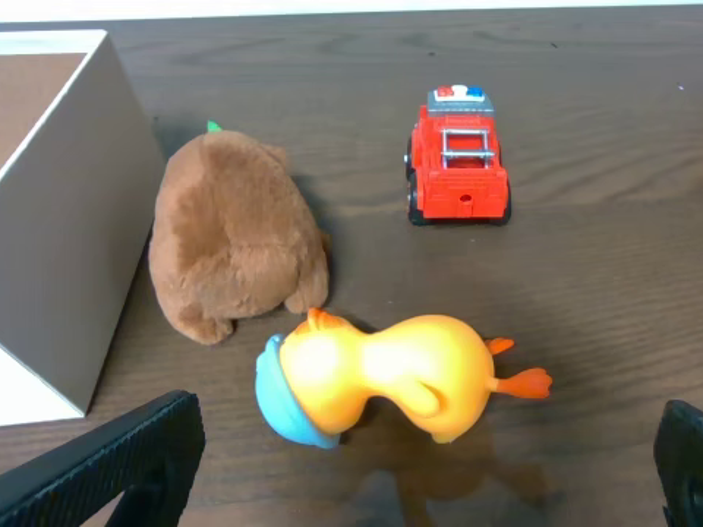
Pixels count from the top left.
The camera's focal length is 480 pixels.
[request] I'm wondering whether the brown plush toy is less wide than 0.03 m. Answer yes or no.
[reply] No.
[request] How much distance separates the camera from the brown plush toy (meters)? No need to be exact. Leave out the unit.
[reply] 0.22
